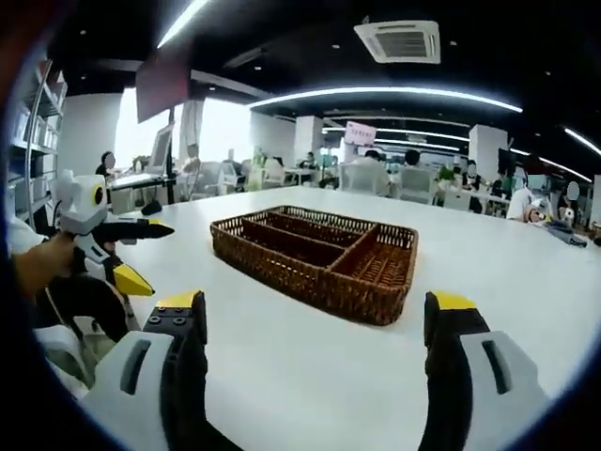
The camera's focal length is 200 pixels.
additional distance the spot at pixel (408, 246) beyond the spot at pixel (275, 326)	20.2 cm
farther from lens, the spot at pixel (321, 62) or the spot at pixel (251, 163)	the spot at pixel (251, 163)
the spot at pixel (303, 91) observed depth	416.9 cm
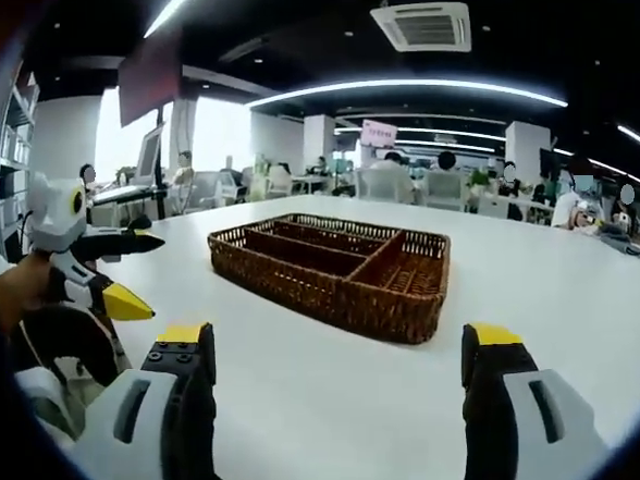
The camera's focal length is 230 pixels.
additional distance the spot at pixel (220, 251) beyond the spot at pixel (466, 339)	23.4 cm
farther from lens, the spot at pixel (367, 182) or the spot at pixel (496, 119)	the spot at pixel (496, 119)
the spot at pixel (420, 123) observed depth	459.5 cm
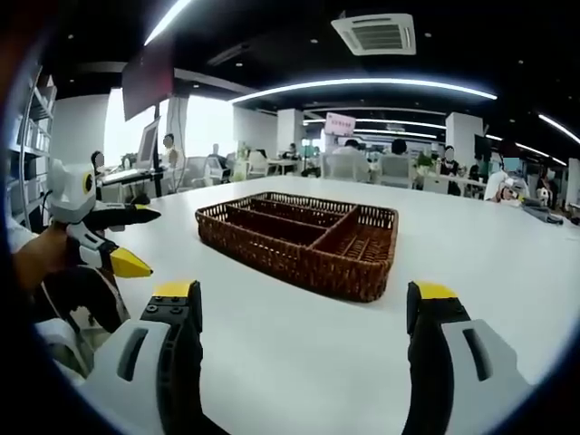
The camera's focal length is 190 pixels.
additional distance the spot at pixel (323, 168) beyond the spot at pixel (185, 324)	240.8 cm
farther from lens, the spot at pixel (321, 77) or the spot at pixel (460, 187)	the spot at pixel (321, 77)
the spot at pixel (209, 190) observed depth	81.5 cm
